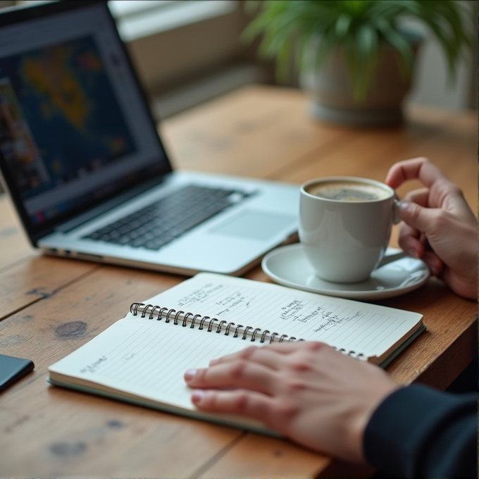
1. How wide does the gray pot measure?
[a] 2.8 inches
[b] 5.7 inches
b
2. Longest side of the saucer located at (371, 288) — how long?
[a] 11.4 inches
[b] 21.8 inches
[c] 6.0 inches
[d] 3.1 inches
c
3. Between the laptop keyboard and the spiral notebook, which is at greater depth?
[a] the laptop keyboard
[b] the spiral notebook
a
